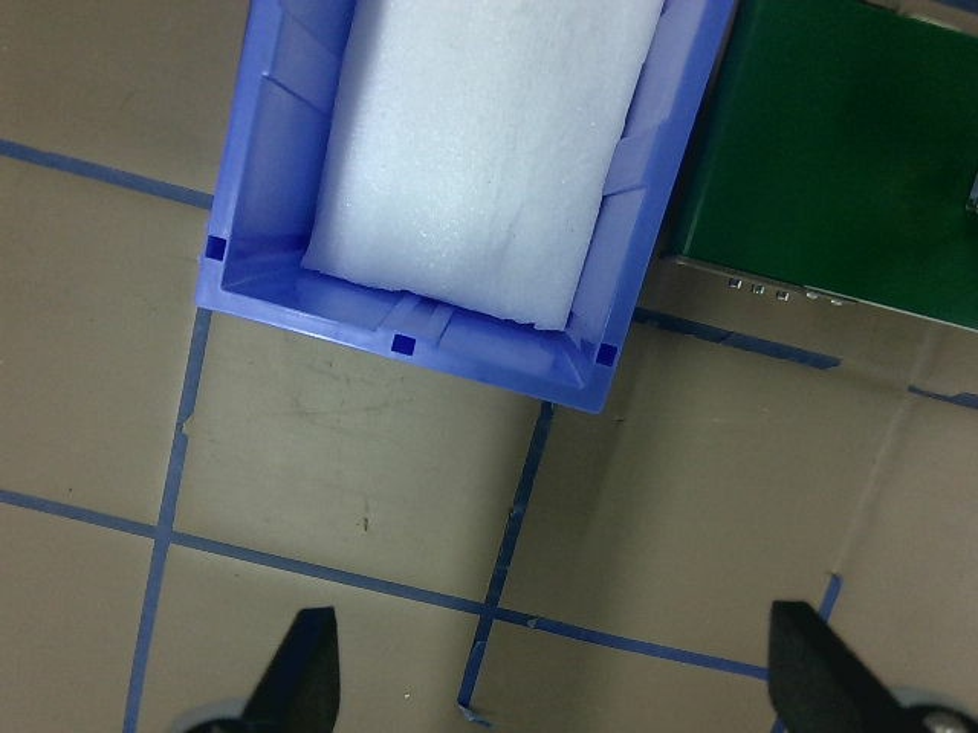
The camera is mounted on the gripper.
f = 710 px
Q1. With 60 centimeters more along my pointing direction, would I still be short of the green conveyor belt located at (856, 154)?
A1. No

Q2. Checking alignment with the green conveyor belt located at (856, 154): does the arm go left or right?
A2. Right

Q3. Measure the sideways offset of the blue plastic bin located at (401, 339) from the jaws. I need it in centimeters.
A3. 5.6 centimeters to the left

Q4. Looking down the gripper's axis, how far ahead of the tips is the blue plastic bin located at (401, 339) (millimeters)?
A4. 180 millimeters

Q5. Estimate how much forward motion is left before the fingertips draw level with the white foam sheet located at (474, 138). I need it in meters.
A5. 0.274 meters

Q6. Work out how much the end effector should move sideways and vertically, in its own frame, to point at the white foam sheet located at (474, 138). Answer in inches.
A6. 0.9 inches to the left; 6.5 inches up

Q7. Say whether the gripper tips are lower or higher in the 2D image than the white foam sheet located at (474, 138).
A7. Lower

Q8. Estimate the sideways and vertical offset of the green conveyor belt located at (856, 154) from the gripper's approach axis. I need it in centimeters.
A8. 18.4 centimeters to the right; 14.9 centimeters up

